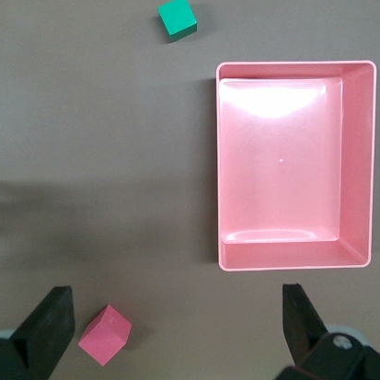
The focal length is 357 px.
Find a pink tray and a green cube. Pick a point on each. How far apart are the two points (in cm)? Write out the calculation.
Pink tray: pixel (357, 159), depth ≈ 59.3 cm
Green cube: pixel (177, 17), depth ≈ 57.0 cm
Offset across the image ≈ 37.5 cm
Depth offset = 59.3 - 57.0 = 2.3 cm
Distance = √(offset across the image² + depth offset²) = √(37.5² + 2.3²) = 37.6 cm
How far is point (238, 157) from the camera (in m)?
0.643
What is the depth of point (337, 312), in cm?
67.8
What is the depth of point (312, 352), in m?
0.103
